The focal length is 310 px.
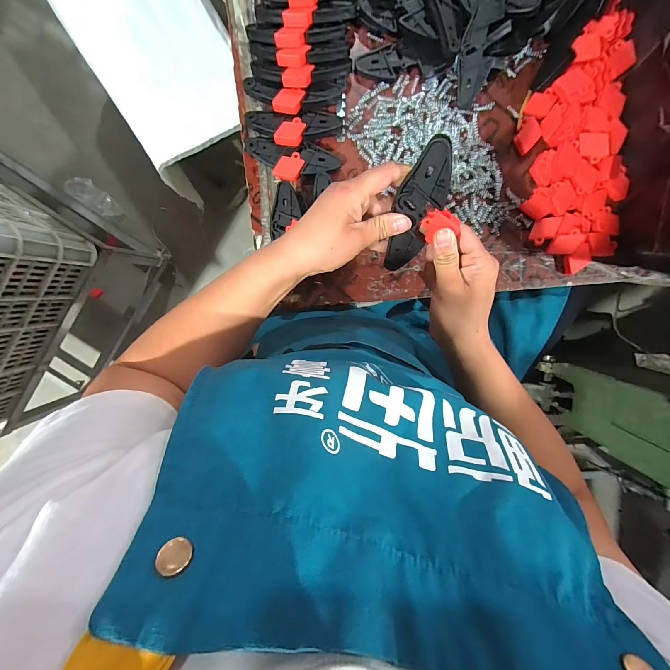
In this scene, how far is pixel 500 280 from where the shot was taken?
1.492 ft

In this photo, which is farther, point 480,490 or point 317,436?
point 480,490

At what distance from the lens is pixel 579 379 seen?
904mm

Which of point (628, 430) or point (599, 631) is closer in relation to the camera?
point (599, 631)

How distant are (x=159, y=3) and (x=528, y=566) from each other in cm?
104.5

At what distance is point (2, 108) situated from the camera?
42.49 inches

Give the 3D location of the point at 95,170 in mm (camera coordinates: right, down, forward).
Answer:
(-832, -573, 1094)

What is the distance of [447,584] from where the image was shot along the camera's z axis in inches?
5.85

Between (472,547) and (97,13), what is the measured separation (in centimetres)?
106.1

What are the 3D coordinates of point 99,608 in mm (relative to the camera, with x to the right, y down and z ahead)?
(-77, 89, 103)

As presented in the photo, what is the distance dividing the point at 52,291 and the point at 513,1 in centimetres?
100.3

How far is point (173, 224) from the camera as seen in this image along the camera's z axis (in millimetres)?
1165

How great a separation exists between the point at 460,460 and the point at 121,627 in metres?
0.179

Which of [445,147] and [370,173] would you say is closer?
[445,147]

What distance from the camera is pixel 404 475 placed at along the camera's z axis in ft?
0.606

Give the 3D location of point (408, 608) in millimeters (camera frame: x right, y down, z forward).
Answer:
(31, 118, 135)

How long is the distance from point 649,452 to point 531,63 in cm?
81.6

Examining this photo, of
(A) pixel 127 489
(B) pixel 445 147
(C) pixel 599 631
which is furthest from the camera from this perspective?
(B) pixel 445 147

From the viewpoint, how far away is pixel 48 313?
2.557 feet

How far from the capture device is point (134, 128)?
685 millimetres

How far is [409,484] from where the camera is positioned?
183 millimetres

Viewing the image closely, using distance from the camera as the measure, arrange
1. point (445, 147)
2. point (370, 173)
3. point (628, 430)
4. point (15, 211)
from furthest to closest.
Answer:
point (628, 430)
point (15, 211)
point (370, 173)
point (445, 147)

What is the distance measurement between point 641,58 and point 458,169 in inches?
9.31
